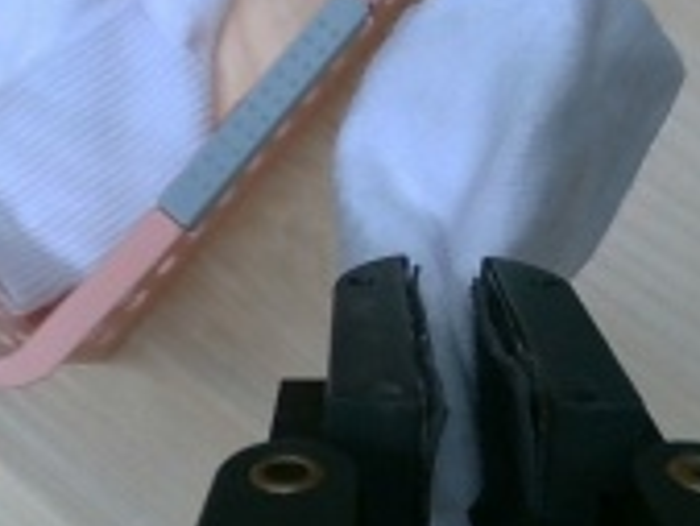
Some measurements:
How far is the white sock at [507, 126] from where the picture was taken? Report lengths in cm. Roughly is fine. Approximately 11 cm
Compared with the point at [519, 370], is the point at [573, 43] closer to the camera? No
Depth estimate for the point at [378, 2], please. Report lengths in cm. Roughly is fine. Approximately 25 cm
